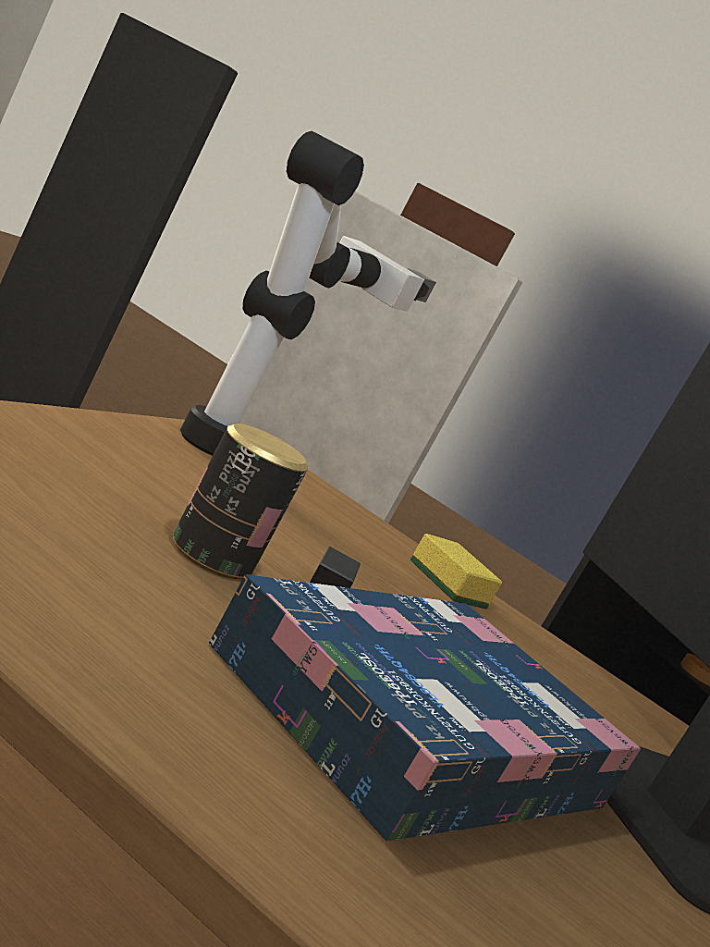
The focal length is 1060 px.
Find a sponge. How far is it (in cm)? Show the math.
Location: (456, 571)
Edges: (421, 541), (490, 601)
Apparent span = √((490 − 421)² + (601 − 541)²) = 91 px
Real span ≈ 10.0 cm
Distance = focal length × real span ÷ apparent span = 1060 × 10.0 ÷ 91 = 116.5 cm
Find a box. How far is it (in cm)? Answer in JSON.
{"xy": [419, 707], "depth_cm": 65.7}
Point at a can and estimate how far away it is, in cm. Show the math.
Location: (239, 501)
Edges: (203, 568), (274, 435)
Apparent span = √((274 − 203)² + (568 − 435)²) = 151 px
Real span ≈ 12.5 cm
Distance = focal length × real span ÷ apparent span = 1060 × 12.5 ÷ 151 = 87.7 cm
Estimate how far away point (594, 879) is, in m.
0.697
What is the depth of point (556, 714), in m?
0.773
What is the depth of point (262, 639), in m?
0.700
